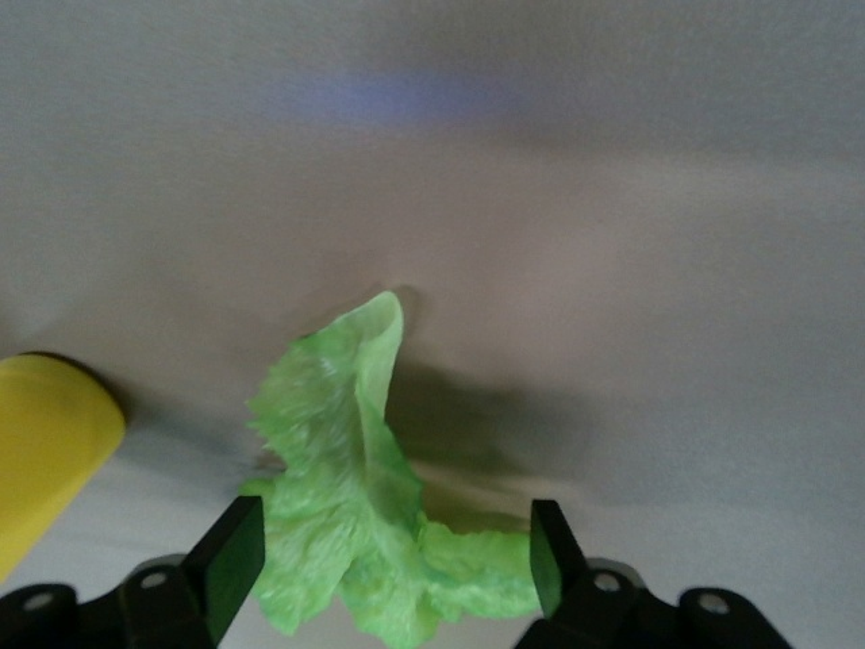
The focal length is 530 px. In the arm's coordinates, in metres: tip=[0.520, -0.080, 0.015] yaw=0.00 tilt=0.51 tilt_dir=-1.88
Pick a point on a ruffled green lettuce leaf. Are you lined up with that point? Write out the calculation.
Ruffled green lettuce leaf: pixel (352, 514)
Where the gripper would land: (401, 517)
Gap right in the picture ≈ -0.019 m
Gap up in the picture ≈ -0.009 m
Picture right, in the arm's axes = (cos(yaw), sin(yaw)) = (cos(0.00), sin(0.00)) = (1.000, 0.000)
Picture up, in the arm's axes = (-sin(yaw), cos(yaw)) = (0.000, 1.000)
Move = gap right · picture right + gap up · picture up = -0.019 · (1.000, 0.000) + (-0.009) · (0.000, 1.000) = (-0.019, -0.009) m
Target = tip + move = (0.520, -0.080) + (-0.019, -0.009) = (0.501, -0.089) m
Length of the move = √((-0.019)² + (-0.009)²) = 0.021 m
Lined up (within 0.02 m)? 0.021 ≥ 0.02, so no
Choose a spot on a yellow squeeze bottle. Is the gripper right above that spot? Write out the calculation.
Yellow squeeze bottle: pixel (39, 445)
Where the gripper would land: (401, 517)
Gap right in the picture ≈ -0.110 m
Gap up in the picture ≈ 0.024 m
Picture right, in the arm's axes = (cos(yaw), sin(yaw)) = (cos(0.00), sin(0.00)) = (1.000, 0.000)
Picture up, in the arm's axes = (-sin(yaw), cos(yaw)) = (0.000, 1.000)
Move = gap right · picture right + gap up · picture up = -0.110 · (1.000, 0.000) + 0.024 · (0.000, 1.000) = (-0.110, 0.024) m
Target = tip + move = (0.520, -0.080) + (-0.110, 0.024) = (0.410, -0.056) m
Length of the move = √((-0.110)² + 0.024²) = 0.113 m
Lined up (within 0.02 m)? 0.113 ≥ 0.02, so no
